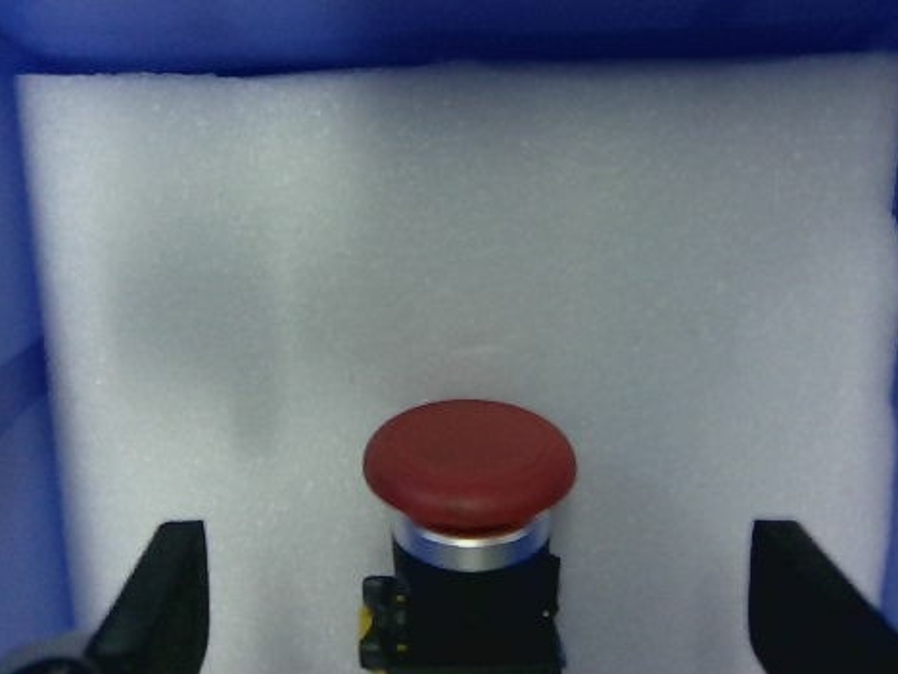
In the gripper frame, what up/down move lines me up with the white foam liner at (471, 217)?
up: 5.6 cm
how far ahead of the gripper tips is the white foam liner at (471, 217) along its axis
2.0 cm
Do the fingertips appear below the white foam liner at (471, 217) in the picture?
yes
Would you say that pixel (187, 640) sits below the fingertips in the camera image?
yes
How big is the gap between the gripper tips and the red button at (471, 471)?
1.6 cm
